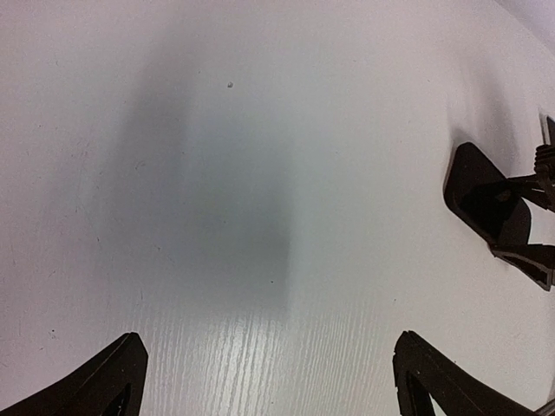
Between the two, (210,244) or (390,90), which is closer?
(210,244)

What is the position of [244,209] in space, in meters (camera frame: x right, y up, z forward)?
(-0.016, -0.004, 0.200)

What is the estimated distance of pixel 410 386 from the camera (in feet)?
0.258

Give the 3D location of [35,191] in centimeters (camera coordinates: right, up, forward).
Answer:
(-17.0, 0.9, 16.8)

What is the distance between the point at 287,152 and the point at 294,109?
3.6 cm

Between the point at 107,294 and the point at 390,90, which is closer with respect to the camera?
the point at 107,294

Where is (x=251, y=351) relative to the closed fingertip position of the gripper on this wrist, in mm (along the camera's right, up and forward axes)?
(-12, -50, 95)

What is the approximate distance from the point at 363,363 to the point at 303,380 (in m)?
0.052

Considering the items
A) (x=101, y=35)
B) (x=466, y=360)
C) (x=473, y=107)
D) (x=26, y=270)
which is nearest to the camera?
(x=26, y=270)

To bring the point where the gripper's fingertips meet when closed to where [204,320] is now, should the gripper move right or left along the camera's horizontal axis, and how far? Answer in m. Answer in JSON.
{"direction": "left", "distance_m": 0.043}

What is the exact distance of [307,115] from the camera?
218mm

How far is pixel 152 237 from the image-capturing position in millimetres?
184

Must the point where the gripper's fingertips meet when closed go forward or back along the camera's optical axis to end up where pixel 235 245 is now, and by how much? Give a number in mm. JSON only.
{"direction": "forward", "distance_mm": 102}

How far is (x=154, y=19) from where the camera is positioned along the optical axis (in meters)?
0.202

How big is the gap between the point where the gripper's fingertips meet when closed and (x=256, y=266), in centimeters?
10.4

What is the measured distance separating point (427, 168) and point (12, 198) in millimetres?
343

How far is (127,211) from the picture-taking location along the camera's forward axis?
0.182 metres

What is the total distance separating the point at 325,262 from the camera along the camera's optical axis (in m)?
0.207

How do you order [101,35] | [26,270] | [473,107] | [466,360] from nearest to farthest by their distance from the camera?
1. [26,270]
2. [101,35]
3. [466,360]
4. [473,107]

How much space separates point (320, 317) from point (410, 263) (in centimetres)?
8.9

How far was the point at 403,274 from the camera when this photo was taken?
22.0 centimetres

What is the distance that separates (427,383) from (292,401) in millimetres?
158

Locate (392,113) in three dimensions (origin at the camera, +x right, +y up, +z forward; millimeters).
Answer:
(108, 79, 237)

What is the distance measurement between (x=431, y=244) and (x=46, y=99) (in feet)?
1.118

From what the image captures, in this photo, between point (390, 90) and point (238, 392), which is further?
point (390, 90)

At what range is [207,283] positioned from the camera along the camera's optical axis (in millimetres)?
188

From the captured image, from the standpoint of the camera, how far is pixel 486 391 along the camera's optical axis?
0.164 feet
